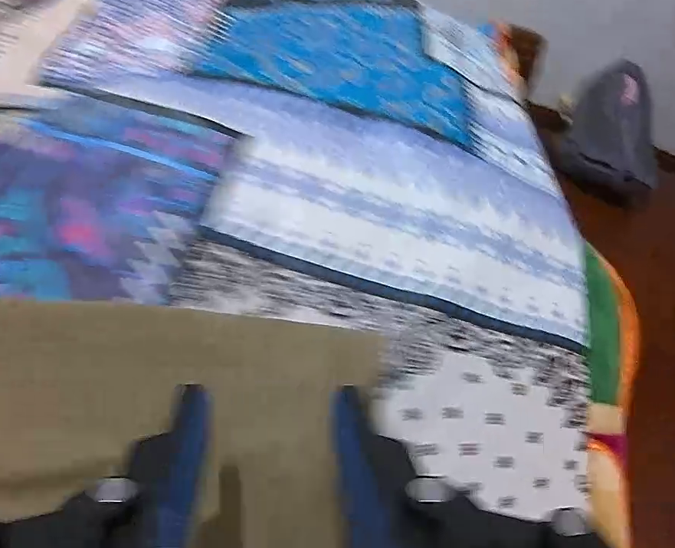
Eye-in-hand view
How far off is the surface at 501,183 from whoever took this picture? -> about 301mm
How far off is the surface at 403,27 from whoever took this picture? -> about 433mm
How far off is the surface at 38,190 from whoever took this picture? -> about 227mm
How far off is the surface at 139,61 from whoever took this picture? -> about 426mm
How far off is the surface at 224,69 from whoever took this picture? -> about 355mm
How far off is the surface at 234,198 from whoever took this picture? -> about 256mm
